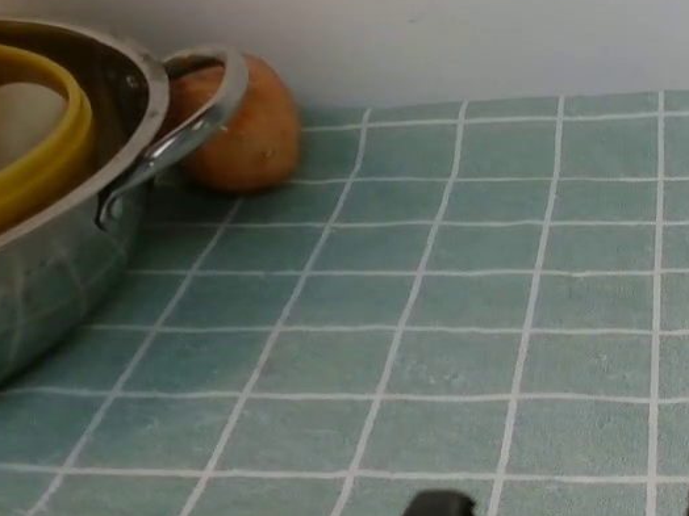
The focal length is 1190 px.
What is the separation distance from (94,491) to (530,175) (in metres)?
0.238

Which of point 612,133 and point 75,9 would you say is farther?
point 75,9

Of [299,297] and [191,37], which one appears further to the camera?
[191,37]

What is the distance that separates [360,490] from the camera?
1.215 ft

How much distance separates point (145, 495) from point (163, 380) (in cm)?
6.0

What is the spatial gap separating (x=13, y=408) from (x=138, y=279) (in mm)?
85

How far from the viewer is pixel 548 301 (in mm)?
443

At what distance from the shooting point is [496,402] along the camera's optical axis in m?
0.398

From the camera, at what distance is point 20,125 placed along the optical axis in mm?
479

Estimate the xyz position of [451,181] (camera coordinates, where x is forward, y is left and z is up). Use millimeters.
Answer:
(537, -48, 34)

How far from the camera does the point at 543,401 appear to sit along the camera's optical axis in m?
0.393

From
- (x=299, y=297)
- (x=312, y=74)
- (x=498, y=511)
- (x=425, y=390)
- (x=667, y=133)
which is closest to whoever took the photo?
(x=498, y=511)

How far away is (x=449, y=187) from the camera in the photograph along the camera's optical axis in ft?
1.755

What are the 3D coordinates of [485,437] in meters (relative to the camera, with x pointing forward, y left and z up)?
(0.382, -0.045, -0.058)

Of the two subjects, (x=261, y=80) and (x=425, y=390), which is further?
(x=261, y=80)

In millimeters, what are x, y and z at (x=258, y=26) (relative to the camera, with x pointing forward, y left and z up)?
(604, 41, 114)

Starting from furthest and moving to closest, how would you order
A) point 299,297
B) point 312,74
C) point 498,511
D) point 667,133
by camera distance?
point 312,74 > point 667,133 > point 299,297 > point 498,511

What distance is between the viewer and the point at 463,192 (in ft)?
1.732

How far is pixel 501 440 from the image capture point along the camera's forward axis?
37.9 centimetres

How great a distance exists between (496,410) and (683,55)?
9.64 inches

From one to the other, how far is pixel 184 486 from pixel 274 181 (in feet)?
0.624

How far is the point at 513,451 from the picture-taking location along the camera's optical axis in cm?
37.4

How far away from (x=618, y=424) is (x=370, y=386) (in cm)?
8.9
